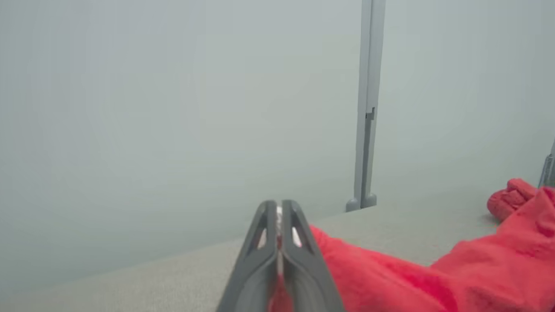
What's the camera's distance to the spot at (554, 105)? 43.7 in
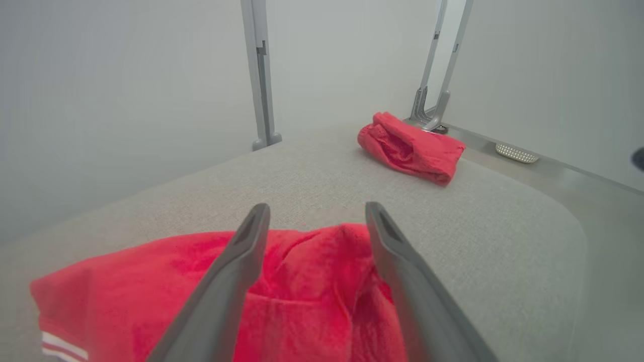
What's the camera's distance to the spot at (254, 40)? 24.3 in
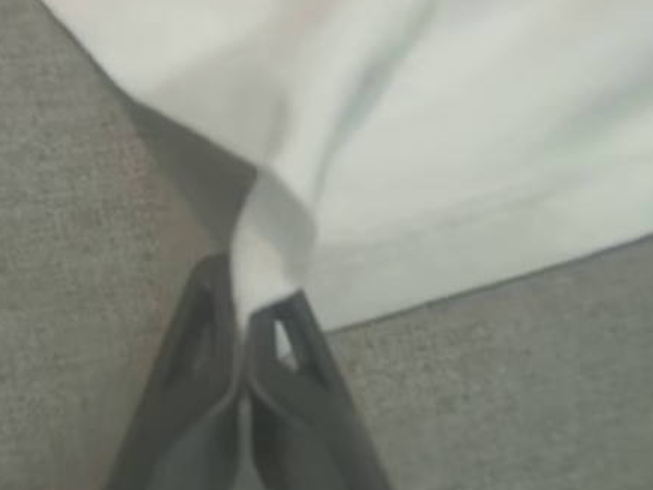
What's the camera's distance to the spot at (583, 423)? 4.7 in
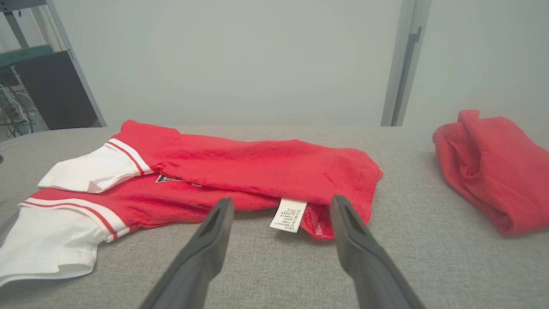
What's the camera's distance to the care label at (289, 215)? 8.0 in
